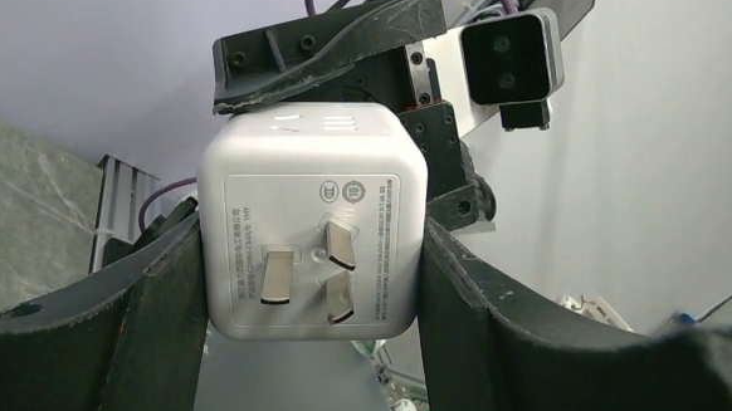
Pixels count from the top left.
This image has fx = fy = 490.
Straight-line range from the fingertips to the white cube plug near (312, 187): 3.4 centimetres.
